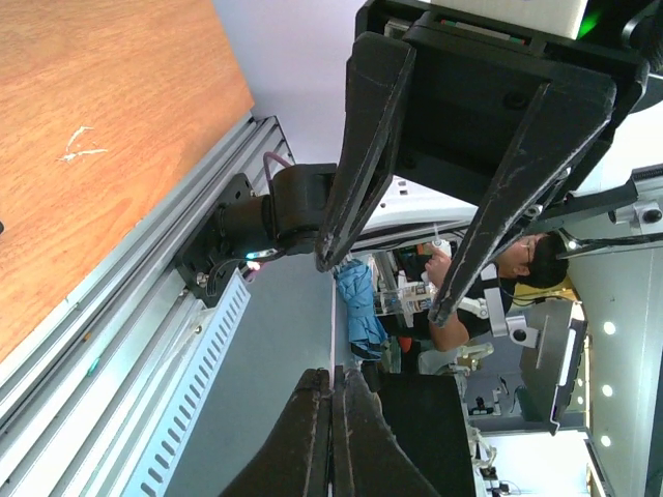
Question: Find the distance between the spot at pixel (x=288, y=287) and the camera. In cm, please.
Answer: 62 cm

Question: By what amount is the spot at pixel (x=236, y=163) deeper than the spot at pixel (x=435, y=16) in cm?
Answer: 41 cm

Question: By how much does the camera's distance to the spot at pixel (x=186, y=164) exceed its distance to the spot at pixel (x=485, y=232) in cm?
Answer: 33 cm

Question: Quick one: depth of the spot at pixel (x=347, y=308) in cm?
Answer: 85 cm

